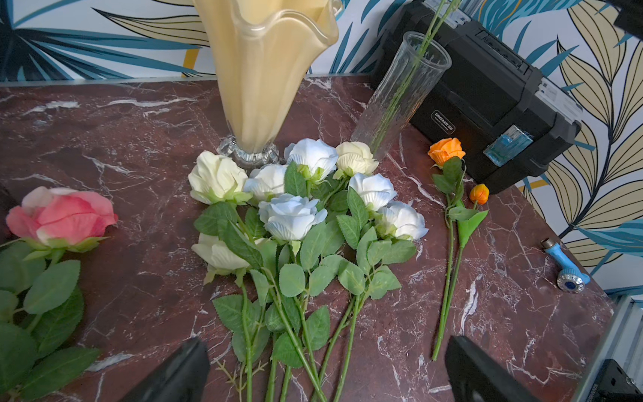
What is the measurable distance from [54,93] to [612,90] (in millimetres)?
981

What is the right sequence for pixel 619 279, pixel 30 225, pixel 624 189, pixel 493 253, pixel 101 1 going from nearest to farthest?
pixel 30 225
pixel 101 1
pixel 493 253
pixel 624 189
pixel 619 279

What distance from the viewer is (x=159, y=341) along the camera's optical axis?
0.262 m

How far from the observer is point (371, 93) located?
24.68 inches

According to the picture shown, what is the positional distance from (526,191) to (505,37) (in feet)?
1.243

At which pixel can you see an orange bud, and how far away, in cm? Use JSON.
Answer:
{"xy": [478, 193], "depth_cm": 52.4}

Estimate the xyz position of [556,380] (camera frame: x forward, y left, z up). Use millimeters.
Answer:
(388, -375, -268)

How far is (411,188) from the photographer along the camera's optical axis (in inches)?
19.78

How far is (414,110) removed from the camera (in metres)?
0.407

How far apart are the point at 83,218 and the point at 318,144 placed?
27.9 cm

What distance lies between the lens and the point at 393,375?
1.037ft

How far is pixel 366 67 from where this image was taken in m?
0.693

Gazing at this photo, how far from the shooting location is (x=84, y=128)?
1.144 ft

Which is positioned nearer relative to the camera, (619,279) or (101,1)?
(101,1)

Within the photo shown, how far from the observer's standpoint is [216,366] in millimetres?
265

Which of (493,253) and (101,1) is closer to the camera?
(101,1)

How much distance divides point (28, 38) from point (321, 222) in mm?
449

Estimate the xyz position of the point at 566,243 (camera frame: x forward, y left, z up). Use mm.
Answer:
(629, -627, -102)
